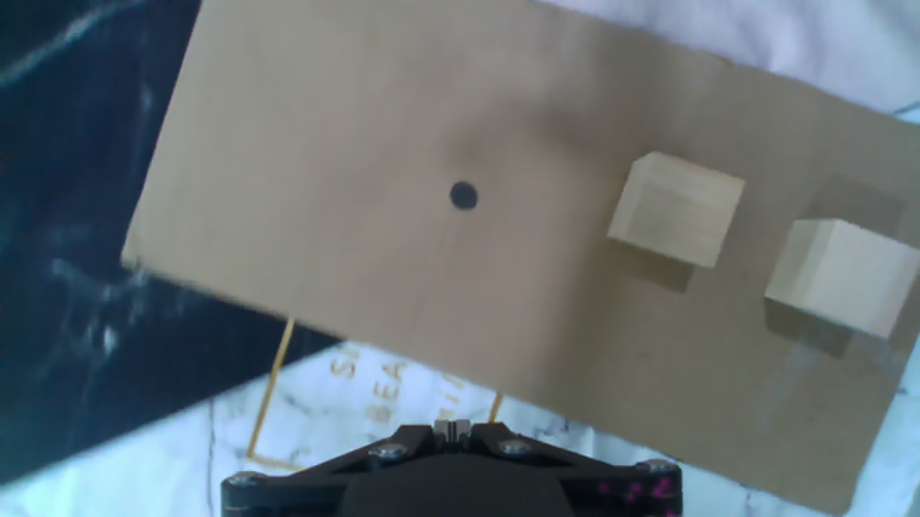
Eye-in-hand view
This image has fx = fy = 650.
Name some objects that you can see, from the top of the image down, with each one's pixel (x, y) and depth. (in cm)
1. brown cardboard sheet: [436, 183], 48.4 cm
2. wooden cube: [673, 207], 42.1 cm
3. wooden cube: [840, 272], 41.8 cm

